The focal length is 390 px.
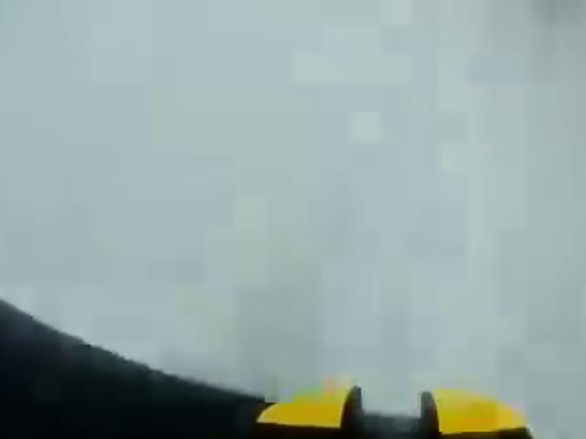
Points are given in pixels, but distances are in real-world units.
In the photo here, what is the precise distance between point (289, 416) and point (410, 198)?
2.177 ft

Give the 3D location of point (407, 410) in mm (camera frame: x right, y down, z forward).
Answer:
(218, 404, 707)

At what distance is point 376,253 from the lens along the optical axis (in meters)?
0.672

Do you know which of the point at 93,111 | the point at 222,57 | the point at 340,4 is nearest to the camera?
the point at 93,111

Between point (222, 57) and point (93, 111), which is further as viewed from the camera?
point (222, 57)

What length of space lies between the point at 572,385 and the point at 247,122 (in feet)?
2.601

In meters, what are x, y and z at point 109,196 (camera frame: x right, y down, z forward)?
(-0.255, -0.028, 0.484)

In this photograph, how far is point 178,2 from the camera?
51.0cm

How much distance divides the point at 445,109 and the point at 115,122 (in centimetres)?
64.4

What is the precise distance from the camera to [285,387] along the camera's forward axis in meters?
0.591

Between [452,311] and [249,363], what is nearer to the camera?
[249,363]

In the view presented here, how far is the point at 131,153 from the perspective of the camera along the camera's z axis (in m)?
0.496

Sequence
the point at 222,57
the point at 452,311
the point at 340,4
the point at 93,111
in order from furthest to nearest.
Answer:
the point at 452,311 → the point at 340,4 → the point at 222,57 → the point at 93,111

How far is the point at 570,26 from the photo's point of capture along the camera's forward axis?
33.70 inches

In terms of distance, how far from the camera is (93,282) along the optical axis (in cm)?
47.4

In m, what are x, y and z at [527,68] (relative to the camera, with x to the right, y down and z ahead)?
(0.671, -0.461, 0.920)

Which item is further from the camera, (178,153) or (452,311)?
(452,311)

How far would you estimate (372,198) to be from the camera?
26.37 inches

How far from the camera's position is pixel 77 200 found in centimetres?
46.3

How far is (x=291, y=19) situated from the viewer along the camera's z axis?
1.959 feet

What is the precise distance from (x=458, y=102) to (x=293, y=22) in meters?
0.421

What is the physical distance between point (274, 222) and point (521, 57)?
2.916ft

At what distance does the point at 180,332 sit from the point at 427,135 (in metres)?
0.585
